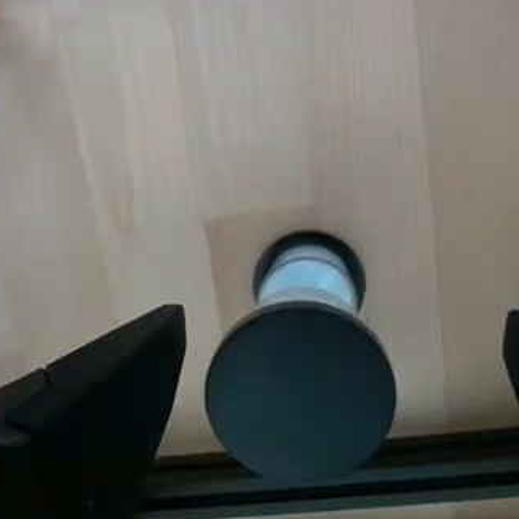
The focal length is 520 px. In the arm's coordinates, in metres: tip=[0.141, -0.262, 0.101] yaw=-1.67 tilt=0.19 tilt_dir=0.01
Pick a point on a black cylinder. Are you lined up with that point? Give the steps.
Black cylinder: pixel (302, 386)
Spot straight below the gripper: (339, 318)
Gap right in the picture ~ -0.008 m
Gap up in the picture ~ -0.016 m
Picture right, in the arm's axes = (cos(yaw), sin(yaw)) = (cos(-1.67), sin(-1.67)) = (-0.099, -0.995)
Picture up, in the arm's axes = (-sin(yaw), cos(yaw)) = (0.995, -0.099)
Move = gap right * picture right + gap up * picture up = -0.008 * (-0.099, -0.995) + (-0.016) * (0.995, -0.099) = (-0.015, 0.010) m
New position = tip + move = (0.141, -0.262) + (-0.015, 0.010) = (0.126, -0.252) m
Distance to move = sqrt((-0.015)**2 + 0.010**2) = 0.018 m
Lined up (within 0.02 m)? 0.018 < 0.02, so yes
